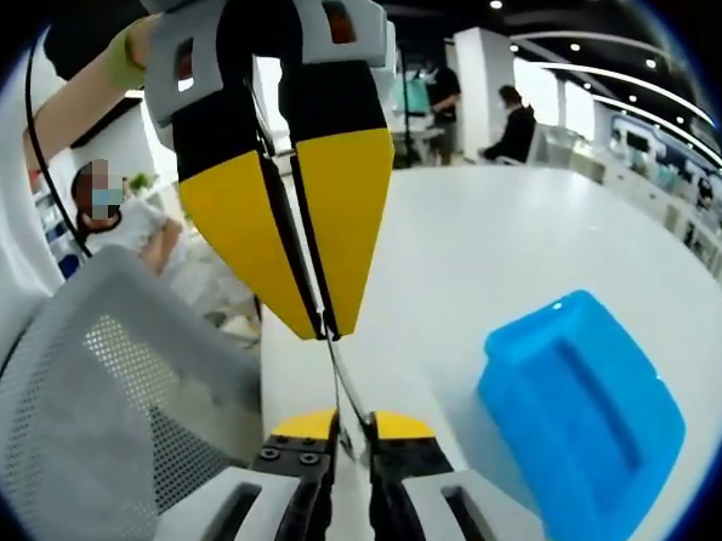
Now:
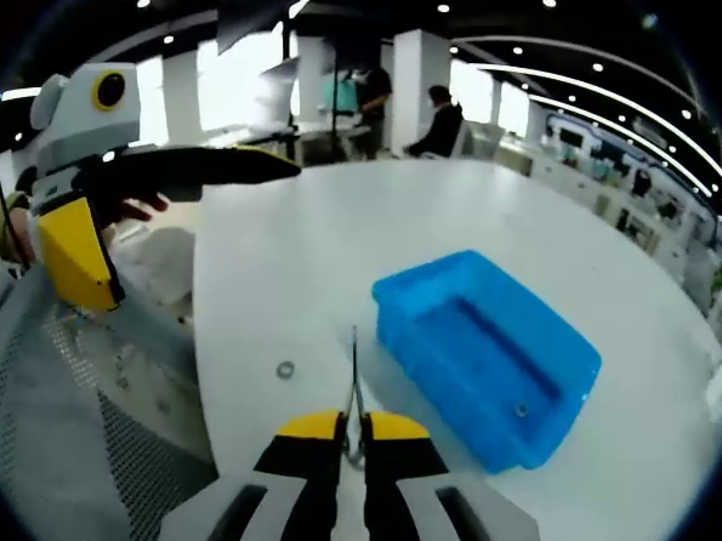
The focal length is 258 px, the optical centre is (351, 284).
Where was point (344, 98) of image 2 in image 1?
[414, 99]
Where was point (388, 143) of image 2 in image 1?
[462, 146]
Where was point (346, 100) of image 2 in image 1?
[417, 100]
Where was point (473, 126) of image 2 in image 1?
[545, 130]
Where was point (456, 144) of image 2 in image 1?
[531, 150]
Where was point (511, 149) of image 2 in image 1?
[584, 155]
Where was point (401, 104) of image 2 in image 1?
[470, 105]
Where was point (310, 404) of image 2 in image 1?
hidden
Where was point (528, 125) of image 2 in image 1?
[595, 128]
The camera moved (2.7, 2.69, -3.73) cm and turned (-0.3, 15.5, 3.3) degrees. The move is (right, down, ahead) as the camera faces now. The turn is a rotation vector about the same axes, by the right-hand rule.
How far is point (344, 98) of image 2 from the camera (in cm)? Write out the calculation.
In image 1: (414, 99)
Lens distortion: too large to triangulate
Depth ≈ 146.7 cm
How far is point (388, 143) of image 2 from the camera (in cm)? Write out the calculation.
In image 1: (462, 146)
Lens distortion: too large to triangulate
Depth ≈ 362.9 cm
